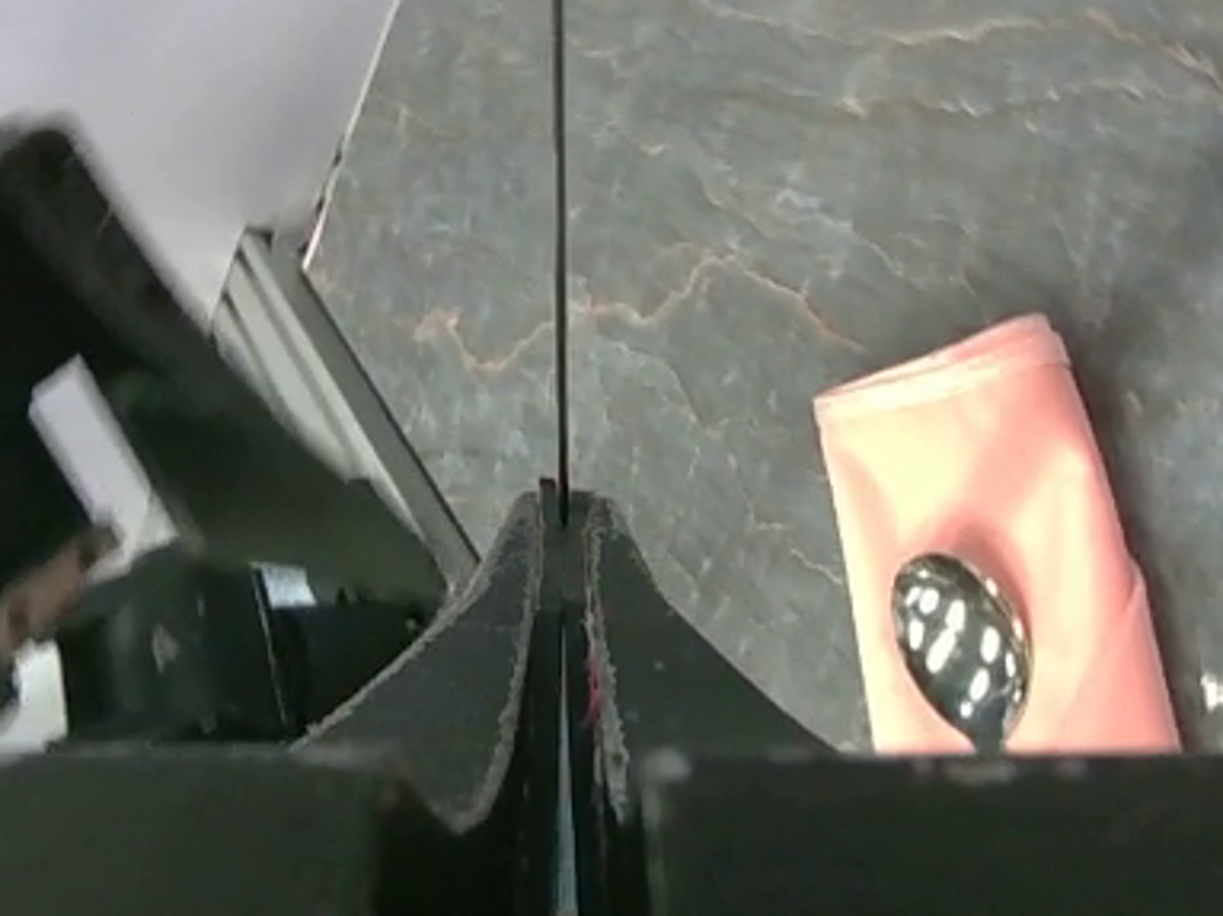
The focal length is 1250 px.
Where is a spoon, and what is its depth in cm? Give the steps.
Position in the image: (962, 639)
Edges: (910, 563), (1016, 723)
Size in pixels = sqrt((1016 - 910)**2 + (723 - 563)**2) = 192 px
Physical size ~ 4.7 cm
Distance from the camera = focal length * physical size / size in pixels = 1250 * 4.7 / 192 = 30.6 cm
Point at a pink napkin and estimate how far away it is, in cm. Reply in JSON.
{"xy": [962, 454], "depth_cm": 32.5}
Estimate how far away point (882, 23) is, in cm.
38.1
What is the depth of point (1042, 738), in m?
0.306
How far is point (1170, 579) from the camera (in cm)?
29.7
